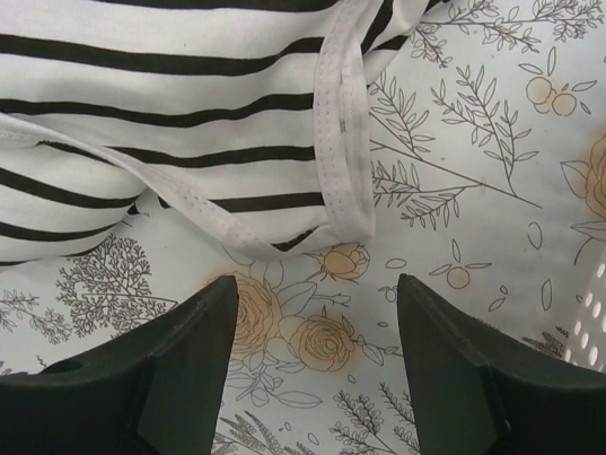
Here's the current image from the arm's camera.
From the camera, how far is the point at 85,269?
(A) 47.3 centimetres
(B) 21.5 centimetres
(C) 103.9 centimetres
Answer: B
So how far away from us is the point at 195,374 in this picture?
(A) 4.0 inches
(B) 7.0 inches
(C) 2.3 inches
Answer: A
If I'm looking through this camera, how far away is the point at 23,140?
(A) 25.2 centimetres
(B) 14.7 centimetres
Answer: B
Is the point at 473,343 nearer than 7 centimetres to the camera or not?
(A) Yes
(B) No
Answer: B
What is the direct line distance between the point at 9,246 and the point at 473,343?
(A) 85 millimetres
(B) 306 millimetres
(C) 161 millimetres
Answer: C
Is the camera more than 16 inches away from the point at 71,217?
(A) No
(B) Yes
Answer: A
